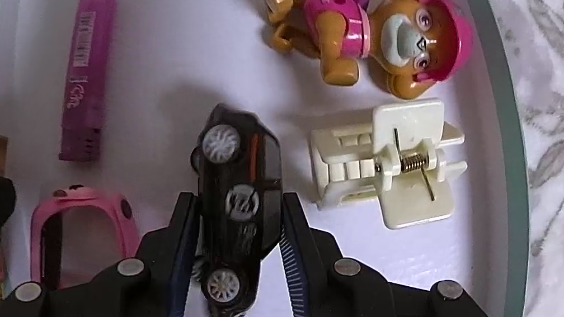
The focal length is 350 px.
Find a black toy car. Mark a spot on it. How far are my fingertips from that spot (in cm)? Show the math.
Where the fingertips would meet: pixel (237, 207), depth: about 12.9 cm
Black toy car: pixel (235, 158), depth: about 10.6 cm
Ahead = object depth - fingertip depth = 10.6 - 12.9 = -2.3 cm
Right of the fingertips: about -0.1 cm
Down from the fingertips: about -2.2 cm
Distance = sqrt(ahead^2 + right^2 + down^2) = sqrt((-2.3)^2 + (-0.1)^2 + (-2.2)^2) = 3.2 cm
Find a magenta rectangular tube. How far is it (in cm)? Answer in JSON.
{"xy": [92, 32], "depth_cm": 14.3}
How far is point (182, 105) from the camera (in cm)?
14.4
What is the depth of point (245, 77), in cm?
14.2
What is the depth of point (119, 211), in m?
0.127
